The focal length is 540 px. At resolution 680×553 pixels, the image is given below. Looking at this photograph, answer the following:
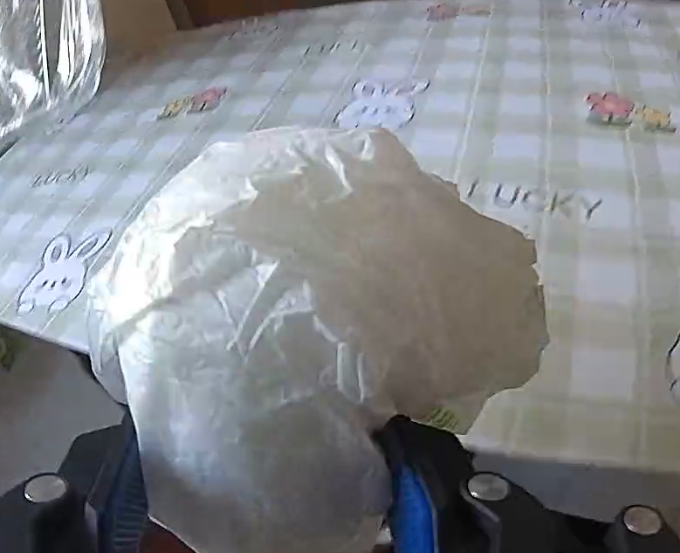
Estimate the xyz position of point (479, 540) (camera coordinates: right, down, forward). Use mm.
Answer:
(23, 41, 75)

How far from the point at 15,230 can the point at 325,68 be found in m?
0.364

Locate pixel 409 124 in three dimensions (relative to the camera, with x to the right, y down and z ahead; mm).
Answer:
(60, -124, 430)

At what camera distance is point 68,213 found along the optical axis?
0.462 meters

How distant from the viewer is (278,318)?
103 millimetres

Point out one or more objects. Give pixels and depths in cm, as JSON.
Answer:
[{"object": "crumpled white plastic bag", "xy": [310, 331], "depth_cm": 10.3}, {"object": "green checked rabbit-print cloth", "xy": [656, 148], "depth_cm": 34.9}]

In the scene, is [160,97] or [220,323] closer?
[220,323]

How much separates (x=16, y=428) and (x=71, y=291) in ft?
2.423

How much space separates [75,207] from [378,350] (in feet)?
1.474

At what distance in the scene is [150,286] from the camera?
0.342 feet

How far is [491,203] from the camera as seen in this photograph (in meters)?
0.347

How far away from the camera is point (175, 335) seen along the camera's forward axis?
0.101 metres

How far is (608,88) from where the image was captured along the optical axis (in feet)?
1.349

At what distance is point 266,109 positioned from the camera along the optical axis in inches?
19.74

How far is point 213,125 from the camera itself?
0.506 m

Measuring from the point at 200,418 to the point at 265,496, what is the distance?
0.020 m

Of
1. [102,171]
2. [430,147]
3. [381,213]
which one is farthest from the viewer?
[102,171]

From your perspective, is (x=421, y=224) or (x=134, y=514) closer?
(x=134, y=514)
